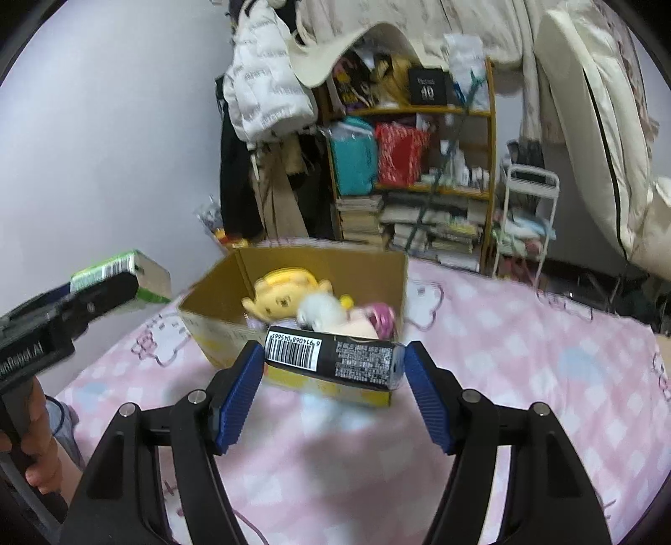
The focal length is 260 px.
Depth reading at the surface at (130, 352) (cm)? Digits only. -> 36.1
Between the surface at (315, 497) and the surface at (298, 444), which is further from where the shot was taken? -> surface at (298, 444)
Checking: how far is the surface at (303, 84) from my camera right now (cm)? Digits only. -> 72.2
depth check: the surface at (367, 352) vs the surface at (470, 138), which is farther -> surface at (470, 138)
